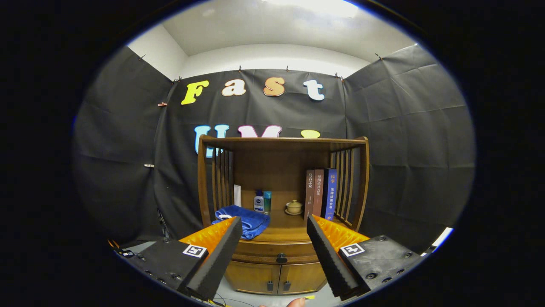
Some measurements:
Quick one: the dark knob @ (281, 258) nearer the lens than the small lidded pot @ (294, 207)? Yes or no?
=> Yes
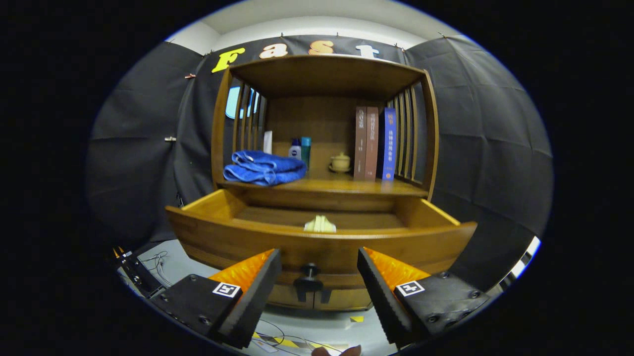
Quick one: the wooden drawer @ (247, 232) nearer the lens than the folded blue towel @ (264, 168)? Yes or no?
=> Yes
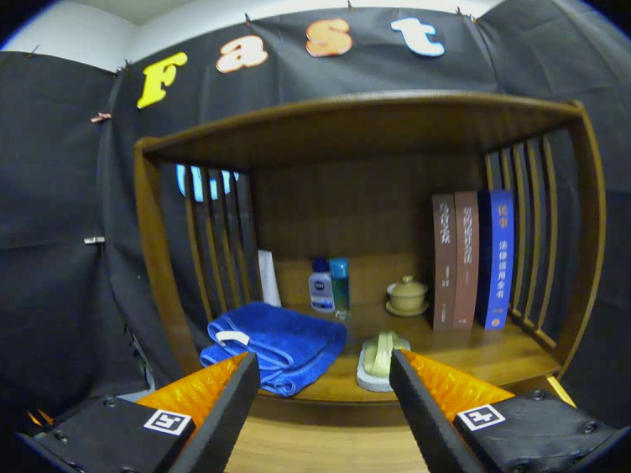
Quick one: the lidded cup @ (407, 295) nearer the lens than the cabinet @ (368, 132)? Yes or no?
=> No
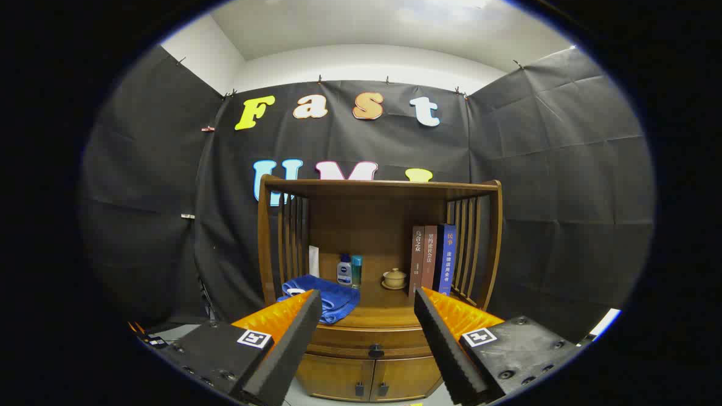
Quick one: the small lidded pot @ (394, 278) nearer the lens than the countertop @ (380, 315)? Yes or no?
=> No
